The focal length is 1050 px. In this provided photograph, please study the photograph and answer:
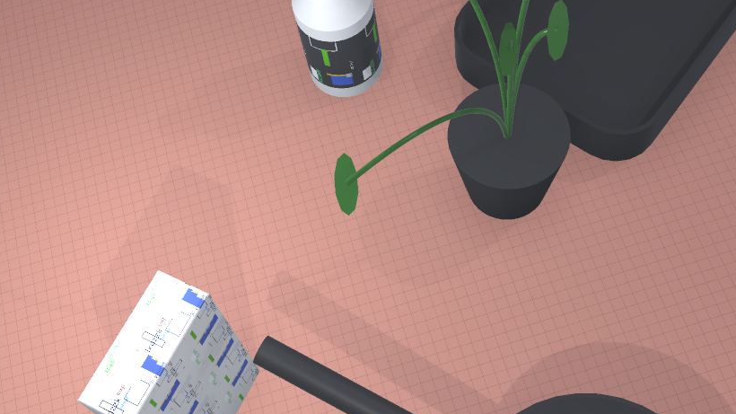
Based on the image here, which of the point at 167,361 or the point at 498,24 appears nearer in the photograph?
the point at 167,361

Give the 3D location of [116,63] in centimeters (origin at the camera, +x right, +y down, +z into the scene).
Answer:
(-23.9, -13.6, 99.7)

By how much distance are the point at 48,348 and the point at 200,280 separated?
13.7 centimetres

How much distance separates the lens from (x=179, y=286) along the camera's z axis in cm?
69.7

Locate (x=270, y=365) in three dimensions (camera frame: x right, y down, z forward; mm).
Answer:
(-67, 110, 726)

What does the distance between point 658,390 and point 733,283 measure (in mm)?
110

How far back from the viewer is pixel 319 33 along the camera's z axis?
869mm

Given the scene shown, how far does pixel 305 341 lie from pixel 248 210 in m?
0.13

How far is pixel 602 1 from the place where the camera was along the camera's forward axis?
0.97 m

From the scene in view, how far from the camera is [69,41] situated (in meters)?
1.01

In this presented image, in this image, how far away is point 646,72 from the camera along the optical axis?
3.055ft

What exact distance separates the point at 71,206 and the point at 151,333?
29.1cm

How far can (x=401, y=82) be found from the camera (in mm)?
956

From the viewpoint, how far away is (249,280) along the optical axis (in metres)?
0.89

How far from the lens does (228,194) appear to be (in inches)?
36.36

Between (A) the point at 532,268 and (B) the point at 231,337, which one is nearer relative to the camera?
(B) the point at 231,337

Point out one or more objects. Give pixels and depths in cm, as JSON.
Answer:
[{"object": "box", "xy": [172, 366], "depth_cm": 68.4}]
